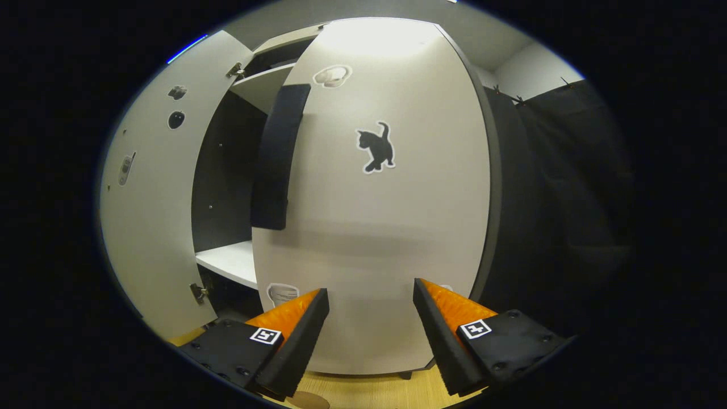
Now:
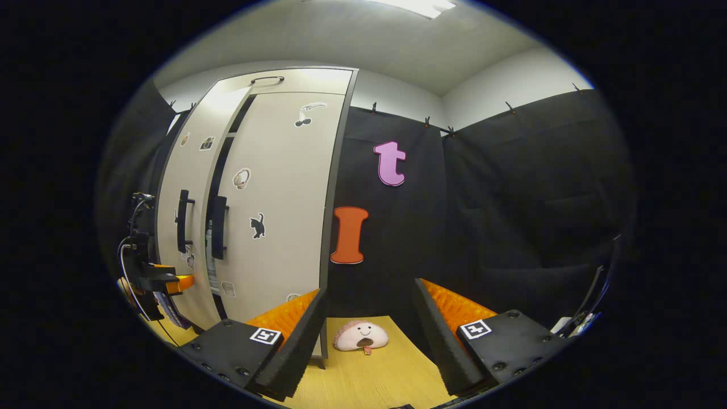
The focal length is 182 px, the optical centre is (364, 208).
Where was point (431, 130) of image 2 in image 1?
[504, 99]
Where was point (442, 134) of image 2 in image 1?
[513, 103]
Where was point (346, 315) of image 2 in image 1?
hidden
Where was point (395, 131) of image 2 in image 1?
hidden
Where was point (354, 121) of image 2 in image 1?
hidden
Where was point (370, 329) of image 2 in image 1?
hidden
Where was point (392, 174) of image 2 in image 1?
hidden
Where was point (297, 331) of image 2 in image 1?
on the gripper
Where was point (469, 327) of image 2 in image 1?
on the gripper
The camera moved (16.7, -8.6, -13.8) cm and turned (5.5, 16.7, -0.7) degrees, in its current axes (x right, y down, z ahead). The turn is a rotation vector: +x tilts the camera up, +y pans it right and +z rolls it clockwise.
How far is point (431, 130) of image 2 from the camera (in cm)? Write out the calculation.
In image 1: (504, 99)
Lens distortion: too large to triangulate
Depth ≈ 109.1 cm
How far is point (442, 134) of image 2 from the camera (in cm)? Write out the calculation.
In image 1: (513, 103)
Lens distortion: too large to triangulate
Depth ≈ 113.6 cm
